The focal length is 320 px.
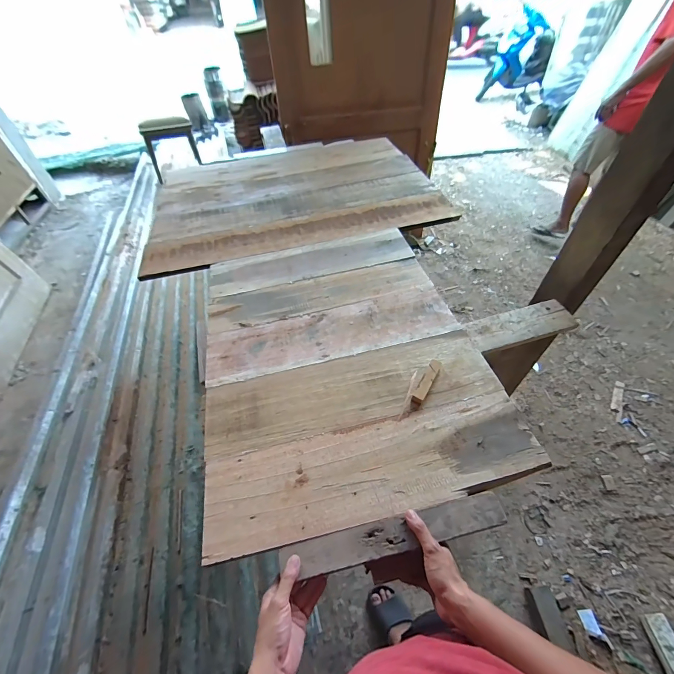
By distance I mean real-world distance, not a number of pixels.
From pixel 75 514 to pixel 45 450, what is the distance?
10.95 inches

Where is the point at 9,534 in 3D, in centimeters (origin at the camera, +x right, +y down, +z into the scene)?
(-98.2, 59.3, 97.1)

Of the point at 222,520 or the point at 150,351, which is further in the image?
the point at 150,351

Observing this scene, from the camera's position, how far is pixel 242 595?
1.03 m

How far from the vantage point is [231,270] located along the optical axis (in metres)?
1.06

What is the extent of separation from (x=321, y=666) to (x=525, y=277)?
230.4cm

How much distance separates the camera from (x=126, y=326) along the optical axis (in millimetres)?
1737

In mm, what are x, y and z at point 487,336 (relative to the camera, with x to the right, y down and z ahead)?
(422, -1, 910)

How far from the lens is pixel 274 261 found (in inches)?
42.83

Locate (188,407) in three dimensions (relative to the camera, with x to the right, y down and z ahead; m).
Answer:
(-0.680, 0.322, 1.477)

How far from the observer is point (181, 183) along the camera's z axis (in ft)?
4.86

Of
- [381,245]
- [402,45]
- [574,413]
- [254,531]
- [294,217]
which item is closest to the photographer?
[254,531]

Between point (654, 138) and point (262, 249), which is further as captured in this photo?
point (262, 249)

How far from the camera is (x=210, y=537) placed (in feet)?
1.91

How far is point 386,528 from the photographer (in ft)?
1.87

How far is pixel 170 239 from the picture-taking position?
1.21m

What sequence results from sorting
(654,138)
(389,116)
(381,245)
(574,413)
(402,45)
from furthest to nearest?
(389,116), (402,45), (574,413), (381,245), (654,138)

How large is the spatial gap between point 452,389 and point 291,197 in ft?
3.40

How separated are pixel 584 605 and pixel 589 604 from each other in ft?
0.06

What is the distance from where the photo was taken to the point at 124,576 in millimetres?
1030

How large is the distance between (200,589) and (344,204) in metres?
1.44

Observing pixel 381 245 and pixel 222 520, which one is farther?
pixel 381 245

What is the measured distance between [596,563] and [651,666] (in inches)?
10.91
